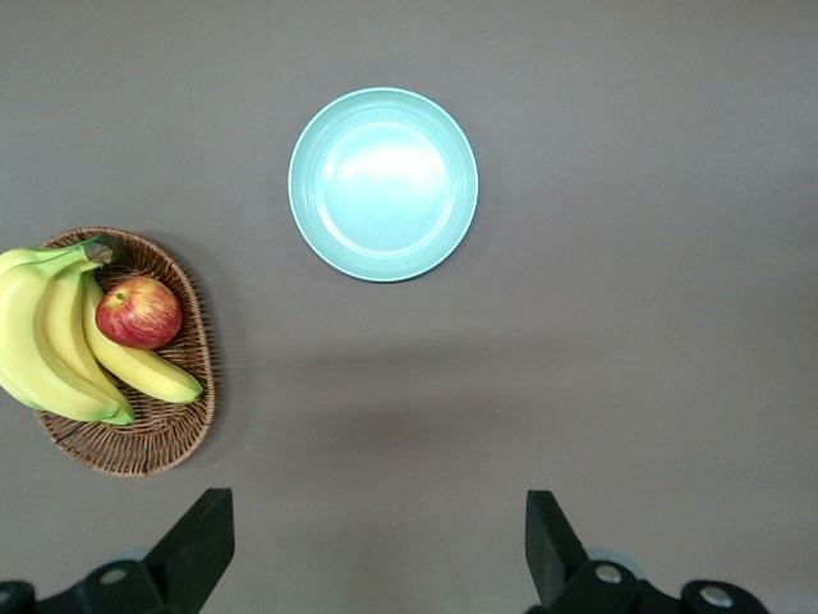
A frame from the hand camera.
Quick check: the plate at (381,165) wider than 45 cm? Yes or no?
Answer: No
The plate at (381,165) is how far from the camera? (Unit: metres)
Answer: 0.529 m
